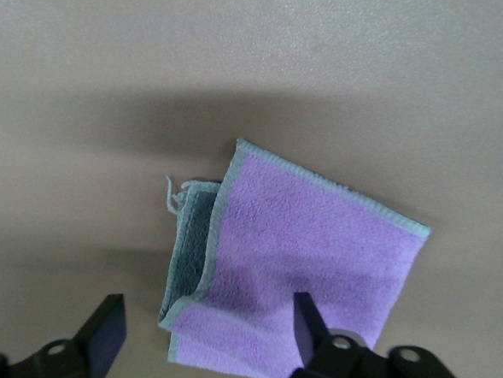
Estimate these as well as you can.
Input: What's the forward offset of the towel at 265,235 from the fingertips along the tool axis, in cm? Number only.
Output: 0.5
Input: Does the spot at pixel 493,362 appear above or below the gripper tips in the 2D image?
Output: below
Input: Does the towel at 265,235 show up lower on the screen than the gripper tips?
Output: no
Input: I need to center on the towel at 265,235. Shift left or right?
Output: right
